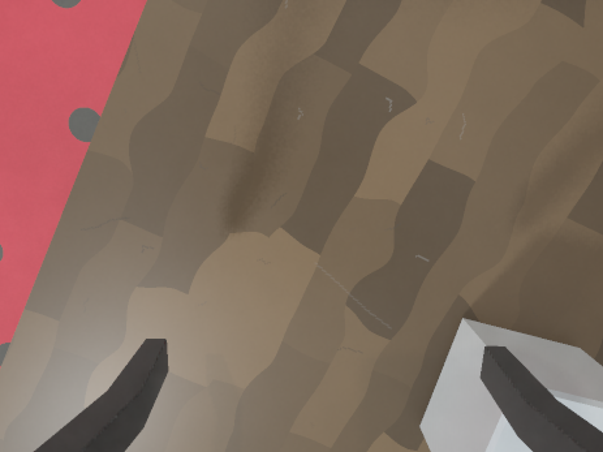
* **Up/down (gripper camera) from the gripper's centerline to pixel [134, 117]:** Up
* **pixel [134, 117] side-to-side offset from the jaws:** Left by 6 centimeters
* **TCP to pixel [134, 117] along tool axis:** 4 centimeters
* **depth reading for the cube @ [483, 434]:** 15 centimeters
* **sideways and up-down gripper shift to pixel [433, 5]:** Right by 3 centimeters; up by 9 centimeters
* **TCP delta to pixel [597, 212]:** Right by 9 centimeters; up by 3 centimeters; forward by 4 centimeters
